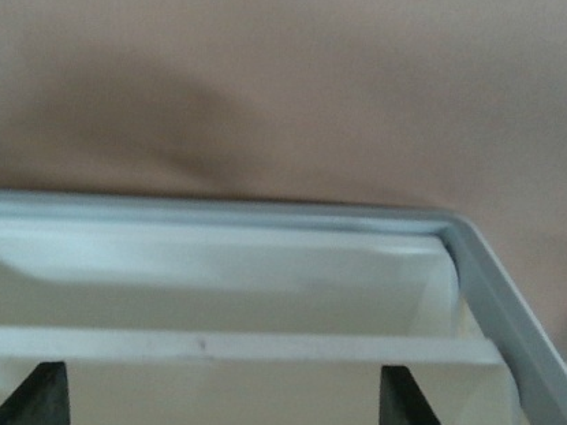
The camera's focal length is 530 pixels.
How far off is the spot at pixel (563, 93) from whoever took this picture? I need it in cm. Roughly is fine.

25 cm.

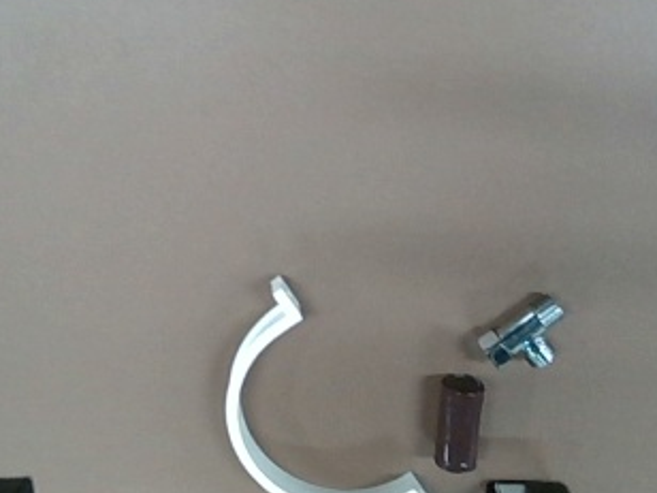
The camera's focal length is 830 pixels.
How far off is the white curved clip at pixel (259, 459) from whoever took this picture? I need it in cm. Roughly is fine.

58 cm.

